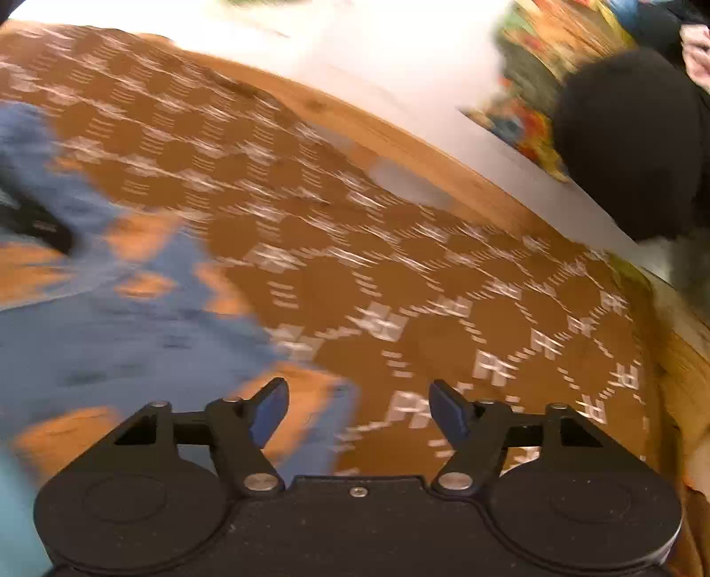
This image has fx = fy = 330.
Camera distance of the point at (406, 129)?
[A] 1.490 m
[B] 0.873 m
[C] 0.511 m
[C]
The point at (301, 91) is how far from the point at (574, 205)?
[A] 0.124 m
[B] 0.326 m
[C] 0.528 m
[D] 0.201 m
[C]
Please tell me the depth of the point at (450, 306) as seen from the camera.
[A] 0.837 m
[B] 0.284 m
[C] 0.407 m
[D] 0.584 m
[B]
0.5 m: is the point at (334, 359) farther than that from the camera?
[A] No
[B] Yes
[A]
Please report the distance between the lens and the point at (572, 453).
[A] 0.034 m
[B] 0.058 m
[B]
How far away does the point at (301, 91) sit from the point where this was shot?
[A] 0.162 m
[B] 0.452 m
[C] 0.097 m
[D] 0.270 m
[B]
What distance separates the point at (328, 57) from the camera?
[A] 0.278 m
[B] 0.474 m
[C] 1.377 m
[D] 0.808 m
[B]
